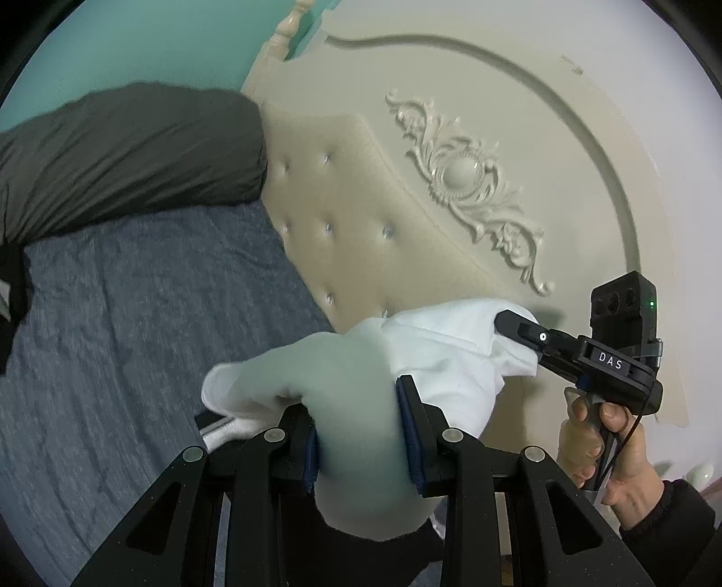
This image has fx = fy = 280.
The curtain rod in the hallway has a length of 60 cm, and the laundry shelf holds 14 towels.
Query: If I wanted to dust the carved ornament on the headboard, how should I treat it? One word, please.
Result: Gently
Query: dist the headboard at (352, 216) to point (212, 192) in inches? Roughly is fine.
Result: 13
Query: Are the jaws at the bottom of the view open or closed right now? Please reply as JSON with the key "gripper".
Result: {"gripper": "open"}
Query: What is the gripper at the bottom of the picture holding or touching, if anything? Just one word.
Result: Fabric
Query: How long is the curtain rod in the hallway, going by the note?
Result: The curtain rod is 60 cm long.
